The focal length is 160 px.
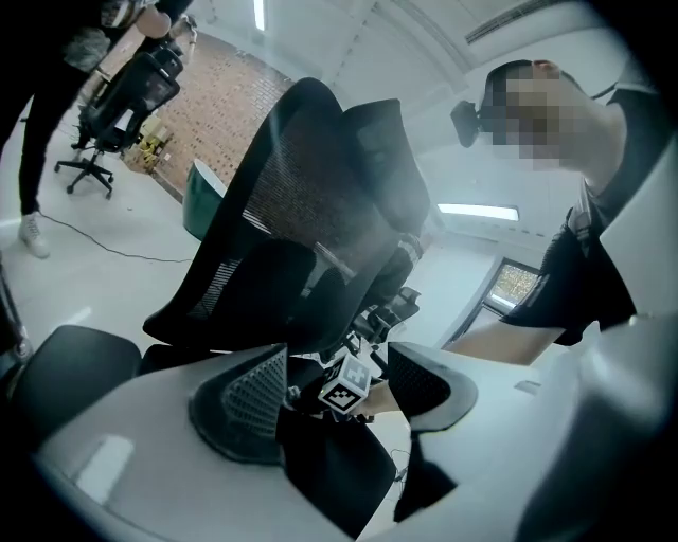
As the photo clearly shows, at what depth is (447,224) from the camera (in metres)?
2.791

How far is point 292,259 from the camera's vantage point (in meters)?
0.292

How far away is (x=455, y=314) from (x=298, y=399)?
249.1 centimetres

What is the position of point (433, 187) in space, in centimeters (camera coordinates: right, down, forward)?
(154.8, -133.0, 225.5)

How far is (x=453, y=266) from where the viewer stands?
2447 millimetres

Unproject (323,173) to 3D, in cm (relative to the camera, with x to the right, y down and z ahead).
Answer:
(-3.0, -17.5, 26.8)

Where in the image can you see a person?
(593, 245)

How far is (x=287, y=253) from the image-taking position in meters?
0.280

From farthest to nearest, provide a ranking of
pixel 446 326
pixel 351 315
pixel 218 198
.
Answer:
pixel 446 326, pixel 218 198, pixel 351 315

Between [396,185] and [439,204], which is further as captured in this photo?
[439,204]

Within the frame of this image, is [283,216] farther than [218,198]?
No

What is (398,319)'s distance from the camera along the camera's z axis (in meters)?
1.763

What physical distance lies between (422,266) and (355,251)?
2998 mm

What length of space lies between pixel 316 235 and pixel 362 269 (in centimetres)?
18.5

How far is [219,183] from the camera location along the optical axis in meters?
1.569

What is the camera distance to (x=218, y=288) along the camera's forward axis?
0.718ft

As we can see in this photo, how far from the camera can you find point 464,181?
1.747 metres

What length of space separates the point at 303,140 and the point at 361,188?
163mm
